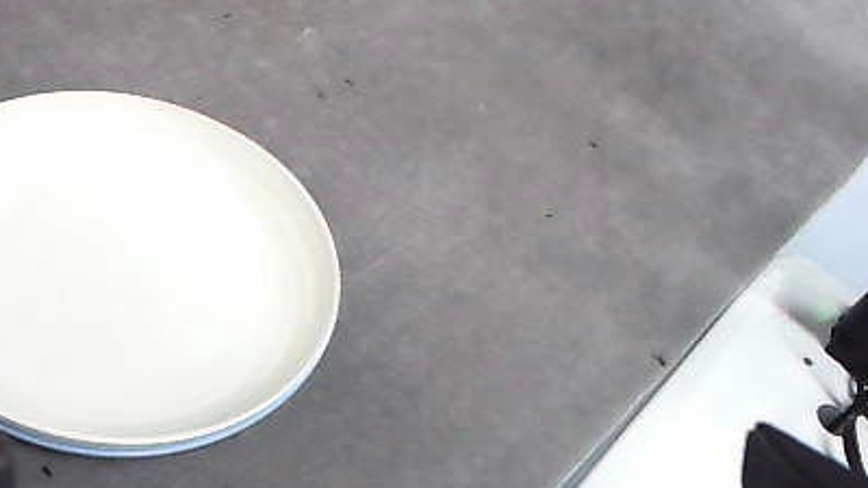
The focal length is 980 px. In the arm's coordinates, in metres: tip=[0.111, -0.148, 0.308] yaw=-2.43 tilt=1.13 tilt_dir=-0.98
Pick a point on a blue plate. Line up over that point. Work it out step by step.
Blue plate: at (139, 445)
Where the gripper would land: below the picture
Gap right in the picture ≈ -0.038 m
Gap up in the picture ≈ 0.150 m
Picture right, in the arm's axes = (cos(yaw), sin(yaw)) = (cos(-2.43), sin(-2.43)) = (-0.757, -0.653)
Picture up, in the arm's axes = (-sin(yaw), cos(yaw)) = (0.653, -0.757)
Move = gap right · picture right + gap up · picture up = -0.038 · (-0.757, -0.653) + 0.150 · (0.653, -0.757) = (0.127, -0.089) m
Target = tip + move = (0.111, -0.148) + (0.127, -0.089) = (0.238, -0.237) m
Length of the move = √(0.127² + (-0.089)²) = 0.155 m
Lined up before the move (within 0.02 m)? 0.155 ≥ 0.02, so no
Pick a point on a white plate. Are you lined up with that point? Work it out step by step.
White plate: at (105, 267)
Where the gripper would land: below the picture
Gap right in the picture ≈ -0.071 m
Gap up in the picture ≈ 0.247 m
Picture right, in the arm's axes = (cos(yaw), sin(yaw)) = (cos(-2.43), sin(-2.43)) = (-0.757, -0.653)
Picture up, in the arm's axes = (-sin(yaw), cos(yaw)) = (0.653, -0.757)
Move = gap right · picture right + gap up · picture up = -0.071 · (-0.757, -0.653) + 0.247 · (0.653, -0.757) = (0.215, -0.141) m
Target = tip + move = (0.111, -0.148) + (0.215, -0.141) = (0.326, -0.289) m
Length of the move = √(0.215² + (-0.141)²) = 0.257 m
Lined up (within 0.02 m)? 0.257 ≥ 0.02, so no
